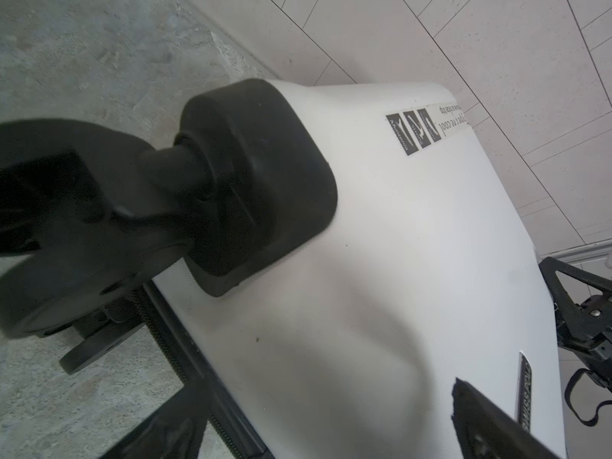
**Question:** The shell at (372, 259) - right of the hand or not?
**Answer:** yep

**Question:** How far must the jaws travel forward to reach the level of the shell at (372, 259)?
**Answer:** 36 mm

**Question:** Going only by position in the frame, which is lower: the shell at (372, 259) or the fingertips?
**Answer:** the fingertips

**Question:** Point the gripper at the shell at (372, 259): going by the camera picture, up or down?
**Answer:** up

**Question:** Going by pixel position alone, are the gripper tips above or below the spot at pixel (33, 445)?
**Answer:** above

